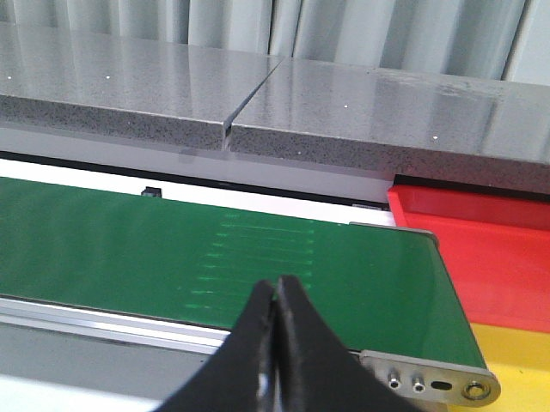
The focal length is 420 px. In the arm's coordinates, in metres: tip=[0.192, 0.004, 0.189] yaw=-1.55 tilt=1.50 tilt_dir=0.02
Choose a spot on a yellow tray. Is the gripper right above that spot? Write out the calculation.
Yellow tray: pixel (516, 354)
Where the gripper would land: below the picture
Offset right in the picture: about 0.198 m
Offset up in the picture: about 0.163 m
Picture right, in the arm's axes = (cos(yaw), sin(yaw)) = (cos(-1.55), sin(-1.55)) = (0.021, -1.000)
Picture up, in the arm's axes = (-sin(yaw), cos(yaw)) = (1.000, 0.021)
Move = offset right * picture right + offset up * picture up = 0.198 * (0.021, -1.000) + 0.163 * (1.000, 0.021) = (0.167, -0.195) m
Goal = tip + move = (0.192, 0.004) + (0.167, -0.195) = (0.359, -0.191) m
Distance to move = sqrt(0.167^2 + (-0.195)^2) = 0.257 m
Lined up (within 0.02 m)? 0.257 >= 0.02, so no
